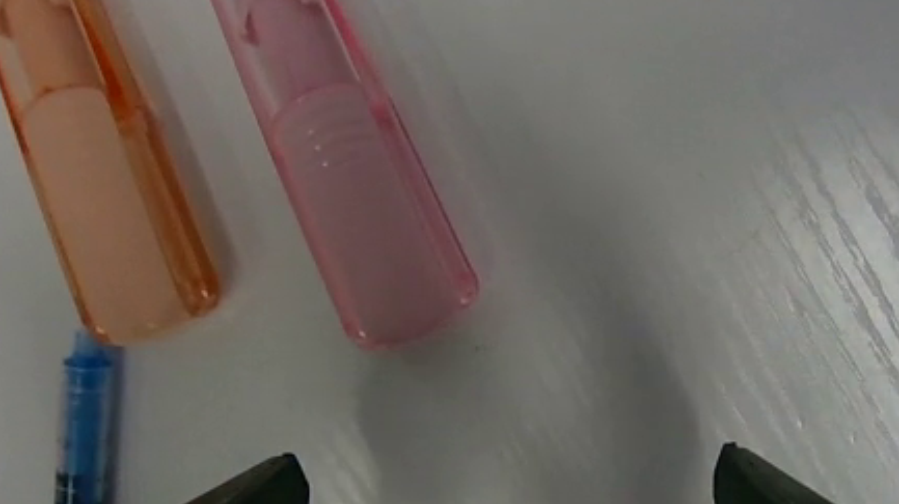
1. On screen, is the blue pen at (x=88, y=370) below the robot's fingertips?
no
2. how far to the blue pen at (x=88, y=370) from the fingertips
~9.1 cm
